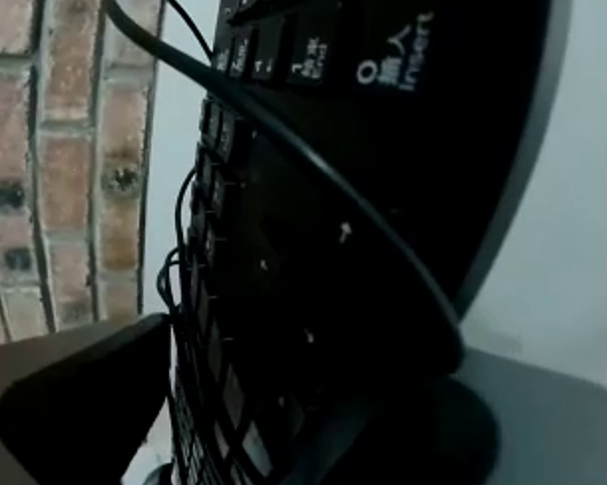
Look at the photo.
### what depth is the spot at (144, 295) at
It's 0.411 metres away.

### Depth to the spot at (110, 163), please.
That's 0.295 metres.

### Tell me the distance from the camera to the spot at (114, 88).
The camera is 0.255 metres from the spot at (114, 88).

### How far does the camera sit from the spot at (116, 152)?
That's 0.292 metres.

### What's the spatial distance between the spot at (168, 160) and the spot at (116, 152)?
Close to 0.077 metres.

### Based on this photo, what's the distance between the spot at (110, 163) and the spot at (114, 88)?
Straight line: 0.090 metres.

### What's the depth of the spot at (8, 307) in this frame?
The spot at (8, 307) sits about 0.291 metres away.

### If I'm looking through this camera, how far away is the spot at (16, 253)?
It's roughly 0.269 metres from the lens.

